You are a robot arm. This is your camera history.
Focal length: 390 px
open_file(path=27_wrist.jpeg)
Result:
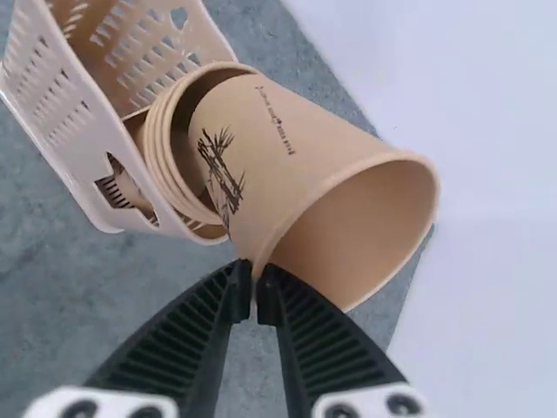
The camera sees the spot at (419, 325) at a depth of twenty-three inches.
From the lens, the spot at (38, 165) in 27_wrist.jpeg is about eleven inches away.
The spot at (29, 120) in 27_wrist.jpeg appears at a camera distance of eleven inches.
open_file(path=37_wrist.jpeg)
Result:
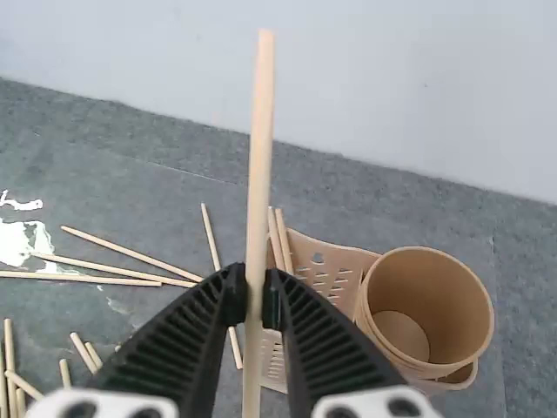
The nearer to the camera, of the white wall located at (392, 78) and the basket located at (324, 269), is the basket.
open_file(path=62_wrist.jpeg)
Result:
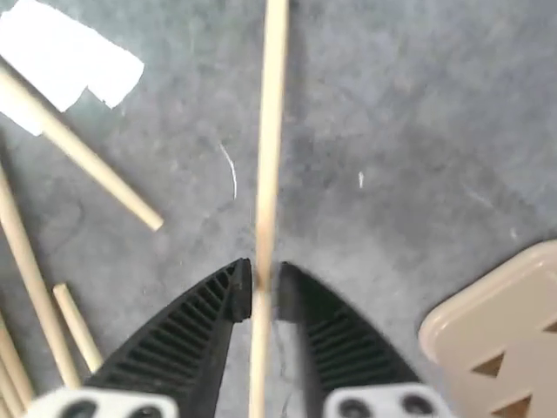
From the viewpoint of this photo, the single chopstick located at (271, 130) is five inches away.
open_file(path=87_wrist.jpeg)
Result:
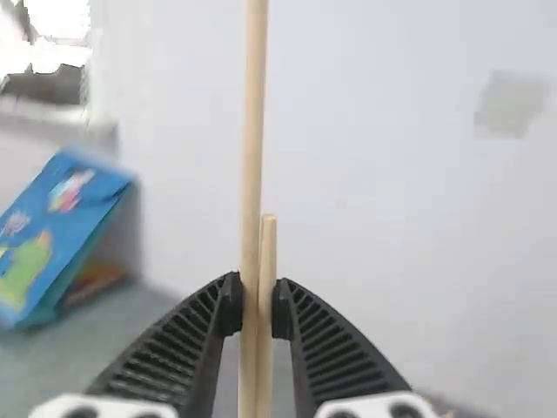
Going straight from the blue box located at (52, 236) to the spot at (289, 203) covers sixteen inches.
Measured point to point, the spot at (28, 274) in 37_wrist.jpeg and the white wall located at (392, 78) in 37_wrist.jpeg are eighteen inches apart.
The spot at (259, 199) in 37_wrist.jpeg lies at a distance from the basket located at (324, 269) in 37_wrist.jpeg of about seven inches.
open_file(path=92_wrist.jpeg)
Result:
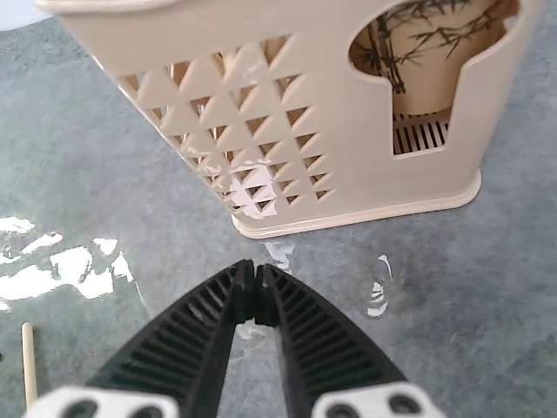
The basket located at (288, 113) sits six inches from the camera.
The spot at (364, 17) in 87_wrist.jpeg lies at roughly eighteen inches from the camera.
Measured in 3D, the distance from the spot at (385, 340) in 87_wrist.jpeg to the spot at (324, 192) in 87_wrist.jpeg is nine inches.
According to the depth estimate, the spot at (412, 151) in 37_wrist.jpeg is twenty-one inches from the camera.
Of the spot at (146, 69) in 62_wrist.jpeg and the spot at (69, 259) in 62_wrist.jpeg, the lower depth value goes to the spot at (146, 69) in 62_wrist.jpeg.
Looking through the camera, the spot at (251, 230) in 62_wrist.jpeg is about six inches away.
